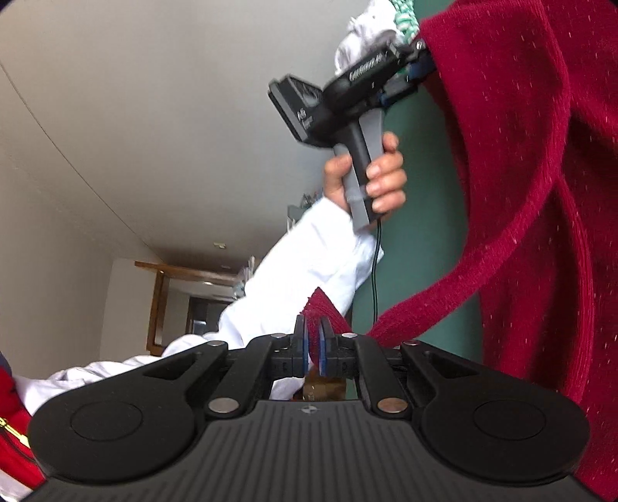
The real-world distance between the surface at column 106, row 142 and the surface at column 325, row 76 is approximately 29.6 inches.
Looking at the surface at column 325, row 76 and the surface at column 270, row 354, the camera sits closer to the surface at column 270, row 354.
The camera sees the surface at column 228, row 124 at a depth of 28.2 inches.
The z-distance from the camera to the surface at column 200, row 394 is 2.7 inches.
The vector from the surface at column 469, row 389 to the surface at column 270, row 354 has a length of 2.5 inches.
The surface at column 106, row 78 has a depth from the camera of 20.3 inches.
